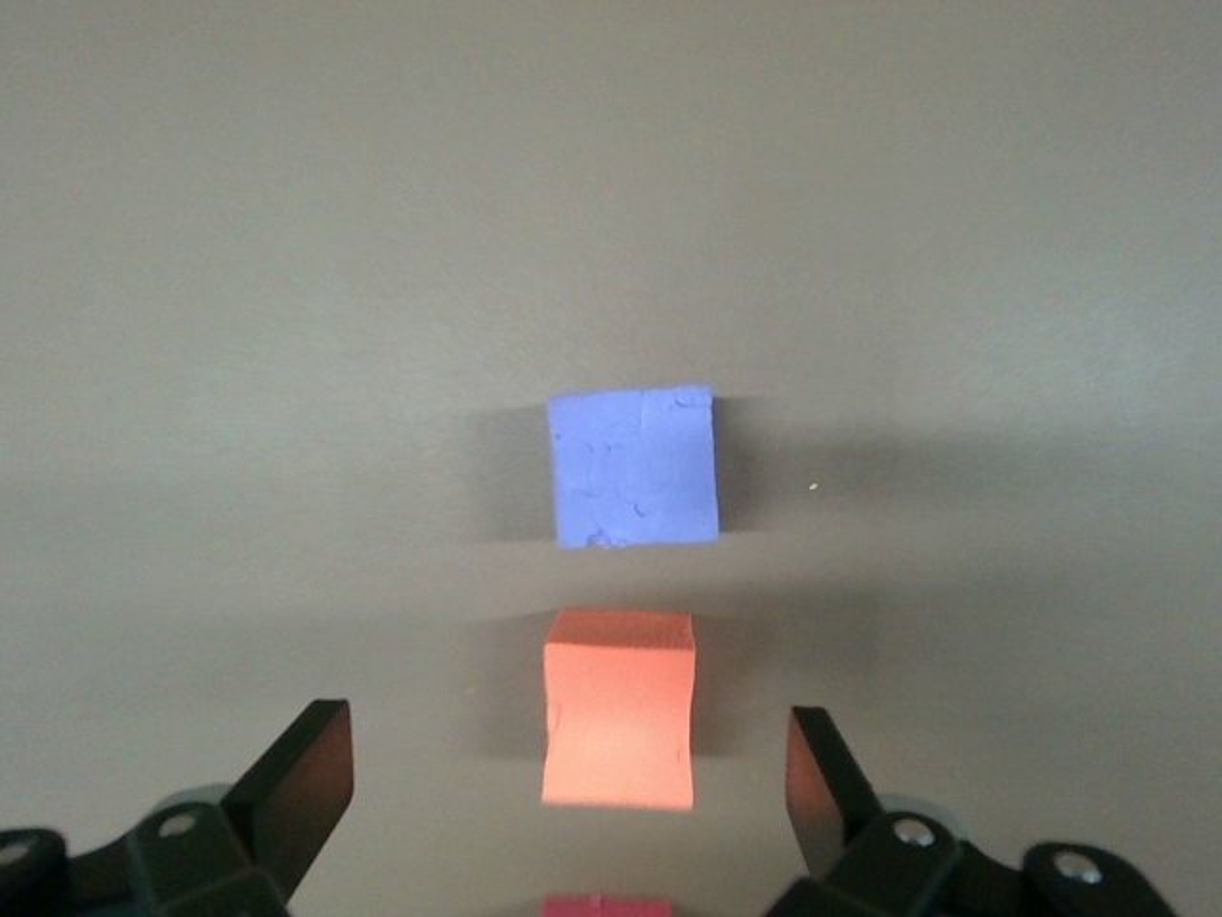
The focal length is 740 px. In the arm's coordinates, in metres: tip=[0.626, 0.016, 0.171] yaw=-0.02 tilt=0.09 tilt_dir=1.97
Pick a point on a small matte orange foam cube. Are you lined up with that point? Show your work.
Small matte orange foam cube: pixel (617, 667)
Spot straight below the gripper: (609, 599)
Gap right in the image ≈ 0.005 m
Gap up in the image ≈ -0.016 m
Image right, in the arm's axes = (cos(yaw), sin(yaw)) = (cos(-0.02), sin(-0.02)) = (1.000, -0.020)
Image up, in the arm's axes = (-sin(yaw), cos(yaw)) = (0.020, 1.000)
Move = gap right · image right + gap up · image up = 0.005 · (1.000, -0.020) + (-0.016) · (0.020, 1.000) = (0.005, -0.016) m
New position = tip + move = (0.626, 0.016) + (0.005, -0.016) = (0.631, 0.000) m
Distance to move = √(0.005² + (-0.016)²) = 0.017 m
Lined up (within 0.02 m)? 0.017 < 0.02, so yes
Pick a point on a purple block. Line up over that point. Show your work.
Purple block: pixel (634, 476)
Spot straight below the gripper: (609, 599)
Gap right in the image ≈ 0.014 m
Gap up in the image ≈ 0.057 m
Image right, in the arm's axes = (cos(yaw), sin(yaw)) = (cos(-0.02), sin(-0.02)) = (1.000, -0.020)
Image up, in the arm's axes = (-sin(yaw), cos(yaw)) = (0.020, 1.000)
Move = gap right · image right + gap up · image up = 0.014 · (1.000, -0.020) + 0.057 · (0.020, 1.000) = (0.015, 0.057) m
New position = tip + move = (0.626, 0.016) + (0.015, 0.057) = (0.641, 0.073) m
Distance to move = √(0.015² + 0.057²) = 0.059 m
Lined up before the move (within 0.02 m)? 0.059 ≥ 0.02, so no
